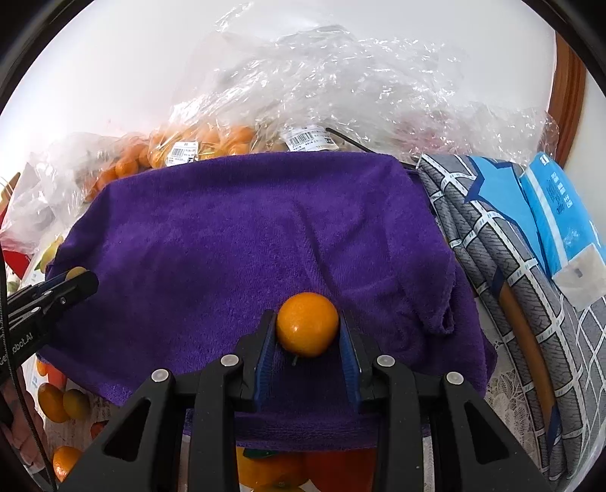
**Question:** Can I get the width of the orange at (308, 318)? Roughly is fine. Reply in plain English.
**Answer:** The span of the orange at (308, 318) from edge to edge is 3 centimetres.

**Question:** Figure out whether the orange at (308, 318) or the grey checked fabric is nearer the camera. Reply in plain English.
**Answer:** Looking at the grey checked fabric and the orange at (308, 318), the camera sits closer to the orange.

